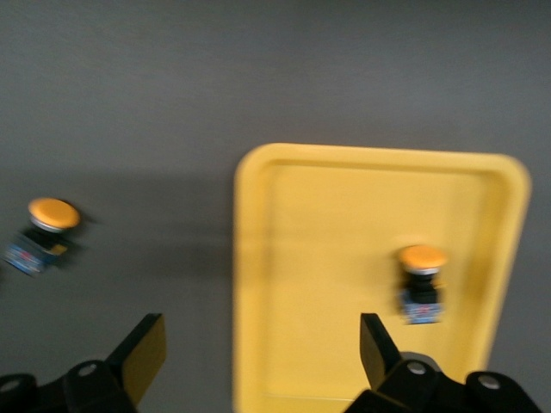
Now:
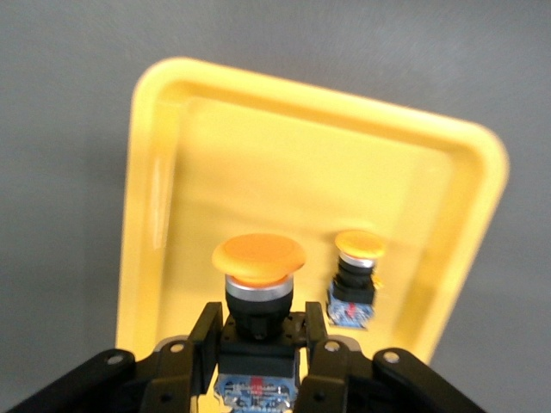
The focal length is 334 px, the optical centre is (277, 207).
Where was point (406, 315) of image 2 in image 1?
[466, 305]
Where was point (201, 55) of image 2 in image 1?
[277, 134]
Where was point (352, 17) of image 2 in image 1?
[390, 89]
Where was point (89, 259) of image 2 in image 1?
[202, 303]
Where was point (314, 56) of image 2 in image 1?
[365, 121]
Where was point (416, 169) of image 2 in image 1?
[455, 191]
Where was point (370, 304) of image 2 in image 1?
[439, 301]
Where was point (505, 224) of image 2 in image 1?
[533, 220]
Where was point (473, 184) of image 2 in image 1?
[504, 197]
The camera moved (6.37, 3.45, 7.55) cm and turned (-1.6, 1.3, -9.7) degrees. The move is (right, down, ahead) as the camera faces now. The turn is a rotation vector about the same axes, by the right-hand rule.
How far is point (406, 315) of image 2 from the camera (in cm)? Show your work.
Match in image 1: (466, 305)
Lens distortion: small
Without the rotation = (466, 305) rotated by (1.6, -1.3, 9.7) degrees = (437, 323)
Parallax in x = 437 - 406 = 31 px
Pixels from centre = 437 - 277 = 160 px
Depth = (focal length * move right - pixels from centre * move ahead) / parallax = (334 * 6.37 - 160 * 7.55) / 31 = (2127.58 - 1208) / 31 = 919.58 / 31 = 29.7 cm
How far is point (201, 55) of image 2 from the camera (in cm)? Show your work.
Match in image 1: (277, 134)
Lens distortion: small
Without the rotation = (277, 134) rotated by (1.6, -1.3, 9.7) degrees = (283, 125)
Parallax in x = 283 - 201 = 82 px
Pixels from centre = 283 - 277 = 6 px
Depth = (focal length * move right - pixels from centre * move ahead) / parallax = (334 * 6.37 - 6 * 7.55) / 82 = (2127.58 - 45.3) / 82 = 2082.28 / 82 = 25.4 cm
